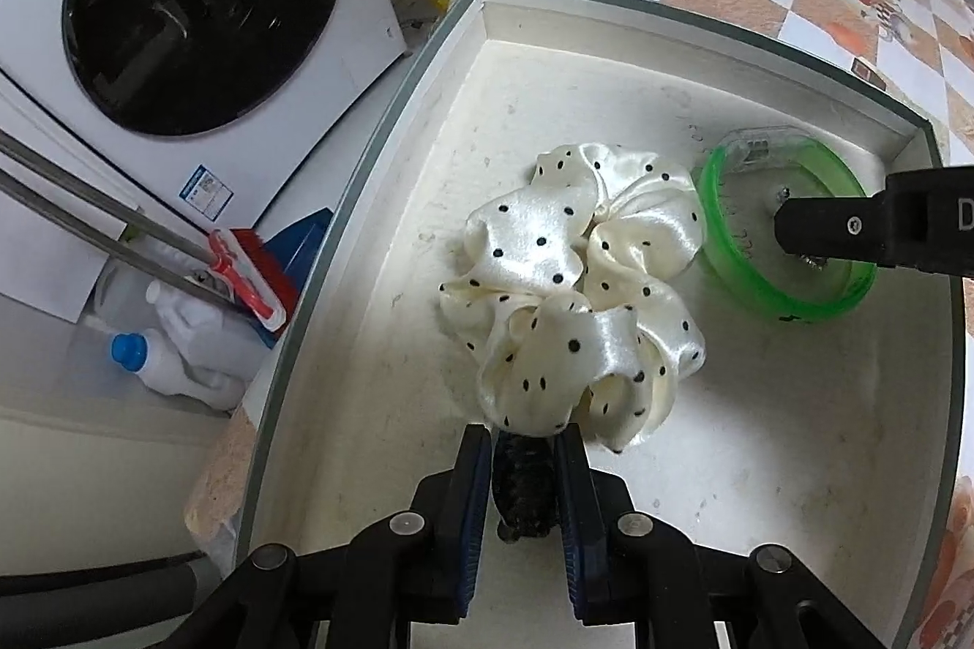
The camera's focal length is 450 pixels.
Pushing the cream polka-dot scrunchie to the washing machine @ (x=187, y=55) moves it, in depth from the camera, farther
Sliding the cream polka-dot scrunchie over to the washing machine @ (x=187, y=55) would move it in the image in this vertical direction: up.
To place the washing machine @ (x=187, y=55) at the cream polka-dot scrunchie, the robot would have to move it horizontally to the right in the image.
